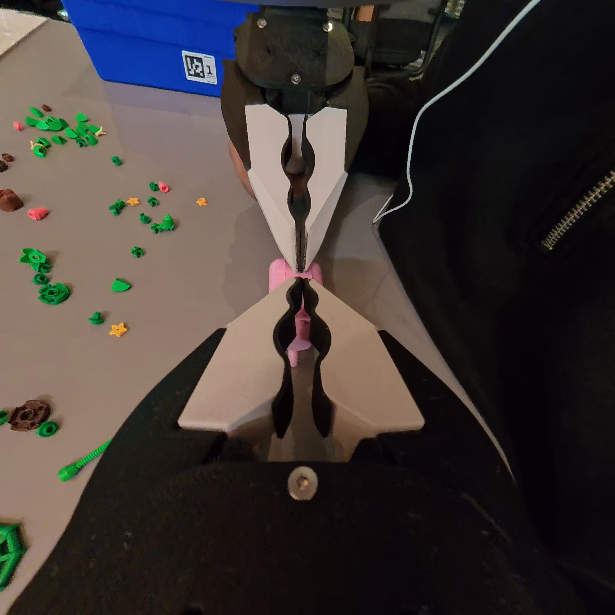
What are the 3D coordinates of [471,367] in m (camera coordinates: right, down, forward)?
(0.124, 0.045, 0.194)

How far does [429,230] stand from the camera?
0.770 ft

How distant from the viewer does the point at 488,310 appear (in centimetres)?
18.6

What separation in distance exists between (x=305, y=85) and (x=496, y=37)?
0.442ft

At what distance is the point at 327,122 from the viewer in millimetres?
156

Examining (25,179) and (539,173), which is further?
(25,179)

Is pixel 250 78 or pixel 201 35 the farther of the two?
pixel 201 35

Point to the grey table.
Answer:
[186, 299]

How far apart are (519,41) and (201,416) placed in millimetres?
261

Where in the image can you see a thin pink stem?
(299, 332)

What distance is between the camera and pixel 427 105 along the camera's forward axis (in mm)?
226

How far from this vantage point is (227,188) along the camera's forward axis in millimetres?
275

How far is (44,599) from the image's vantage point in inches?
1.57

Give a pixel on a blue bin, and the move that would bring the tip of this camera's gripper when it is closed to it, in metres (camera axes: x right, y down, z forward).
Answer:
[150, 43], offset (-0.196, -0.314, 0.169)

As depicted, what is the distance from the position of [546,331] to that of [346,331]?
0.140 meters

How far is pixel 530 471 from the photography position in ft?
0.530

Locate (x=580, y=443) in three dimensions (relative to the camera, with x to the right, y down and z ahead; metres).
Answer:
(0.148, 0.074, 0.140)

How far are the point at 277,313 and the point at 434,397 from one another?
0.062 meters

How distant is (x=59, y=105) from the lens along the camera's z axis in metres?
0.304

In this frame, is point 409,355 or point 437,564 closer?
point 437,564
